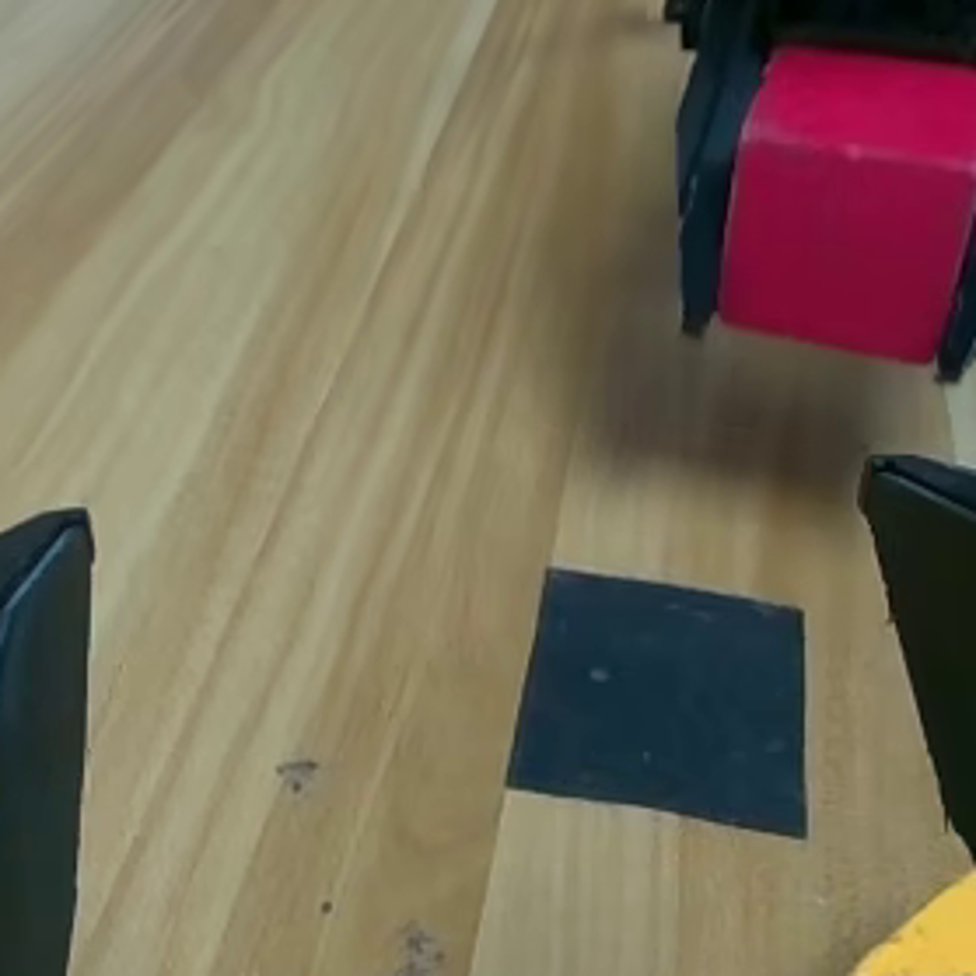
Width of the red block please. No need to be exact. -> About 4 cm, judging by the image.
